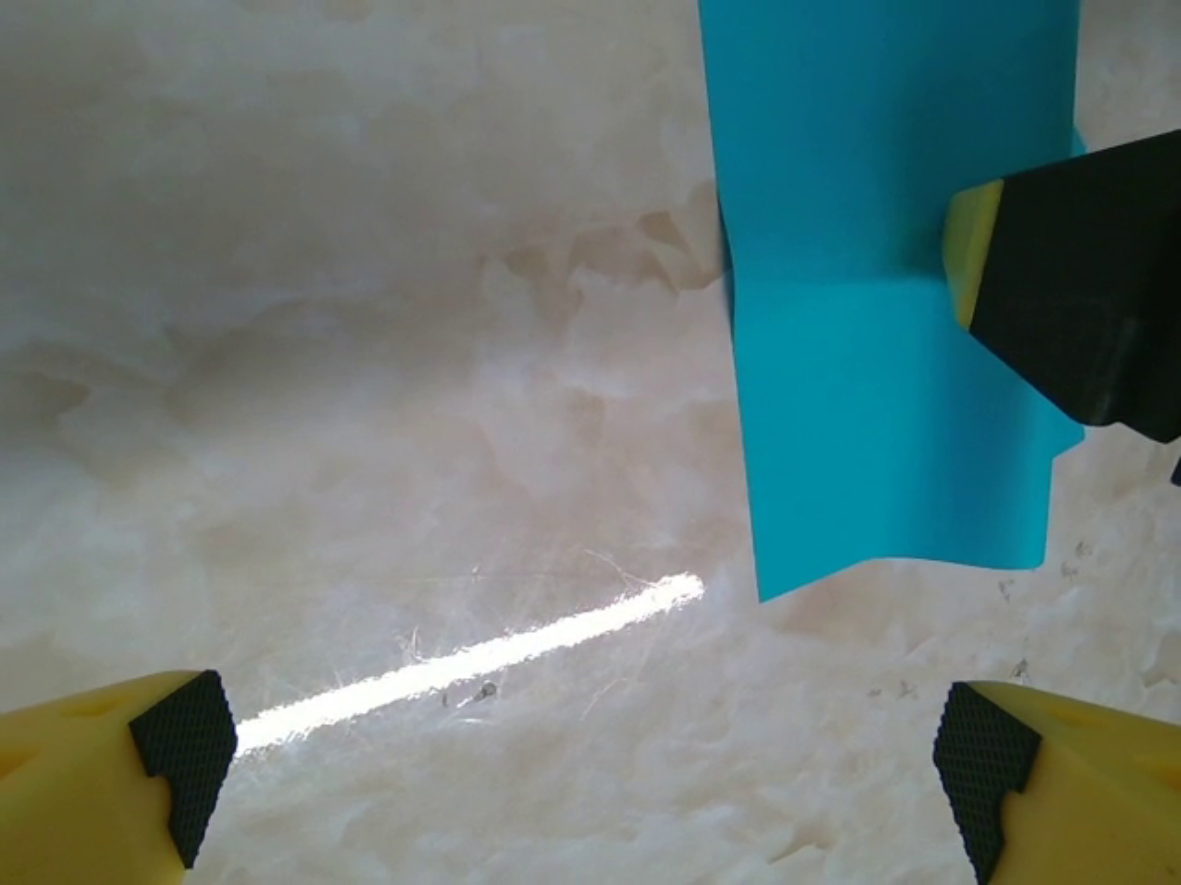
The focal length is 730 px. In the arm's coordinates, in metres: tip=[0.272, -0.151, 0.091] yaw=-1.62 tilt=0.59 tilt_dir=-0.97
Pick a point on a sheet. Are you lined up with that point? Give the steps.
Sheet: pixel (886, 332)
Going straight down, the gripper lands at: (418, 563)
Error right in the image ≈ 0.141 m
Error up in the image ≈ 0.056 m
Image right, in the arm's axes = (cos(yaw), sin(yaw)) = (cos(-1.62), sin(-1.62)) = (-0.049, -0.999)
Image up, in the arm's axes = (-sin(yaw), cos(yaw)) = (0.999, -0.049)
Move = error right · image right + error up · image up = 0.141 · (-0.049, -0.999) + 0.056 · (0.999, -0.049) = (0.049, -0.144) m
Goal = tip + move = (0.272, -0.151) + (0.049, -0.144) = (0.321, -0.295) m
Length of the move = √(0.049² + (-0.144)²) = 0.152 m
Lined up (within 0.02 m)? 0.152 ≥ 0.02, so no
